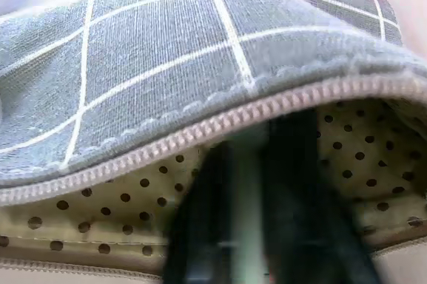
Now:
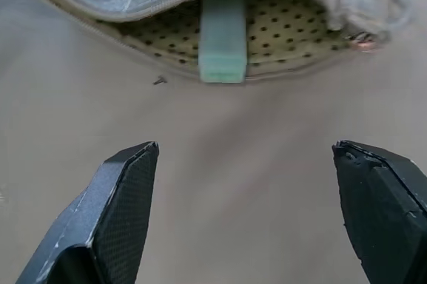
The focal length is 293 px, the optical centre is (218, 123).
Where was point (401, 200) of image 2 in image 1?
on the gripper
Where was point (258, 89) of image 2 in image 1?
hidden
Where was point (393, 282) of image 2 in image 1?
on the gripper
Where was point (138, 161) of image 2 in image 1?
on the gripper
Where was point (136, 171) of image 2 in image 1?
on the gripper
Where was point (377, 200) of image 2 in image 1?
on the gripper
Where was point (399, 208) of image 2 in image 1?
on the gripper
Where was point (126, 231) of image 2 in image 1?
on the gripper
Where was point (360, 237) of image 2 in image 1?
on the gripper
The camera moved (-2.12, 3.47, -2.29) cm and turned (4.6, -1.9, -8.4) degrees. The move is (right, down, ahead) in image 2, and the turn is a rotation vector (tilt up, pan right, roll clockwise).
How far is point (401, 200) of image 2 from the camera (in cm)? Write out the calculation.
In image 1: it moves with the camera, so can't triangulate
Estimated depth ~ 6.4 cm
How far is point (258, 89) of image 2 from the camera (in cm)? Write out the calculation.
In image 1: hidden, so can't triangulate
Estimated depth ~ 16.9 cm
